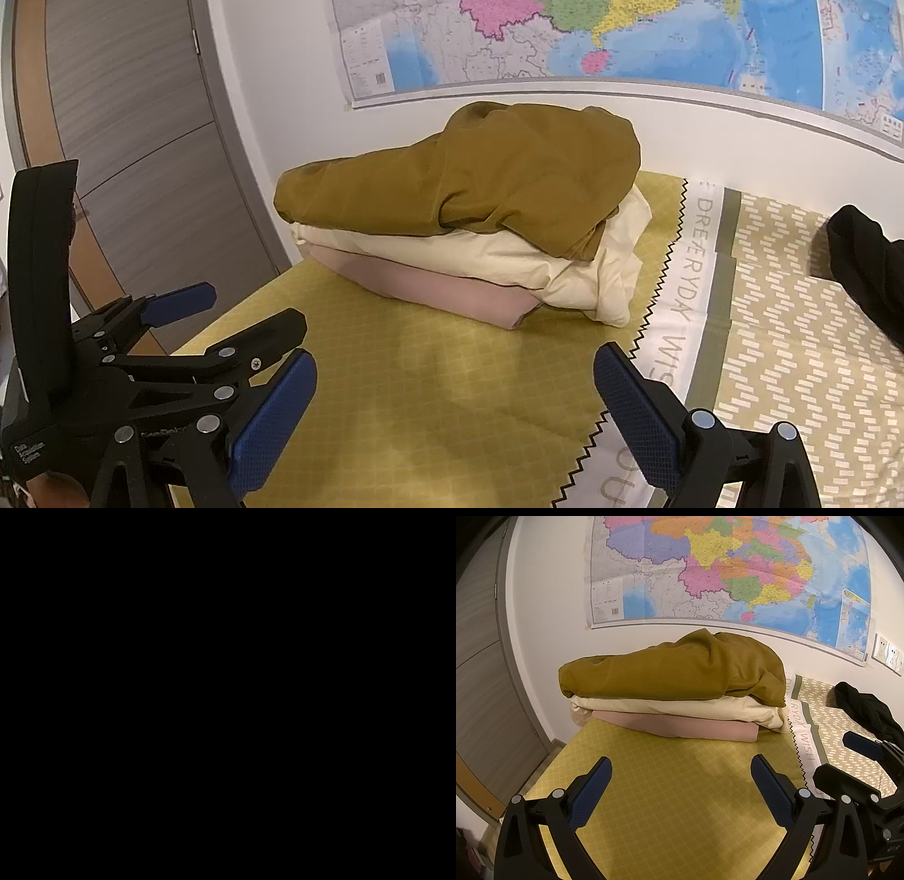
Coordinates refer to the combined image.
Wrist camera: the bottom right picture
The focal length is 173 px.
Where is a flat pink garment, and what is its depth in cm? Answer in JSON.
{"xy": [688, 729], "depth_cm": 26.3}
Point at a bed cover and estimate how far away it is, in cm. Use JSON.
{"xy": [680, 796], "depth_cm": 19.4}
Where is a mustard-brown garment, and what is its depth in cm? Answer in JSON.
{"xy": [674, 670], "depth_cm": 23.9}
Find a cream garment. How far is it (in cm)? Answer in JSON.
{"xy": [680, 708], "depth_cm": 25.0}
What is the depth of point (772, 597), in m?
0.313
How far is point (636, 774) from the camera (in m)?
0.219
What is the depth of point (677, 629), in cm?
43.8
